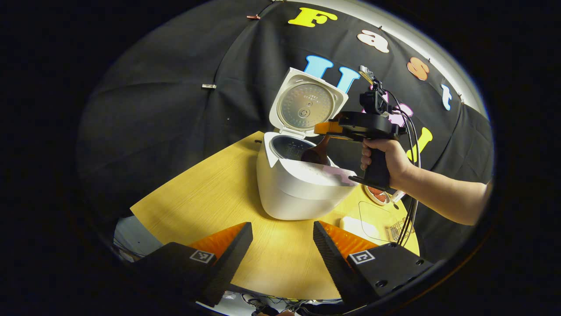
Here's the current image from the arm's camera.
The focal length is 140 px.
- the point at (366, 251) vs the point at (168, 169) closest: the point at (366, 251)
- camera-to-point at (354, 130) distance: 21.3 cm
- the point at (327, 176) distance to camera: 27.7 cm
